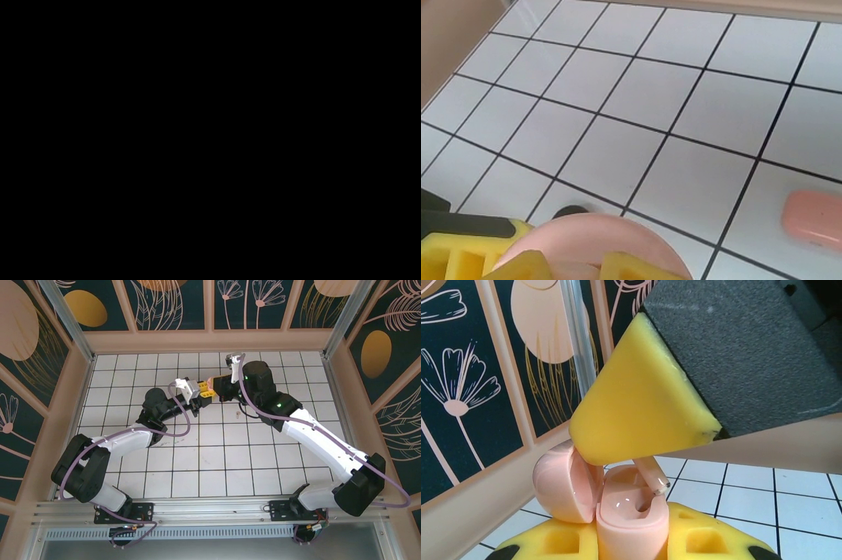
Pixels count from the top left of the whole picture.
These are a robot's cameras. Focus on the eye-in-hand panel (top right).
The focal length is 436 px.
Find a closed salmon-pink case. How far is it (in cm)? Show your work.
Position in the image: (822, 219)
Endpoints: (817, 244), (831, 194)
Size in pixels = sqrt((831 - 817)**2 + (244 - 194)**2) = 52 px
Real size ~ 4.5 cm
Depth = focal length * real size / size in pixels = 436 * 4.5 / 52 = 37.7 cm
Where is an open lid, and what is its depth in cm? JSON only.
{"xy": [602, 235], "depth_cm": 9.7}
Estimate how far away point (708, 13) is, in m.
0.582
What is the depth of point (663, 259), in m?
0.094
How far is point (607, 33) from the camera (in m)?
0.640
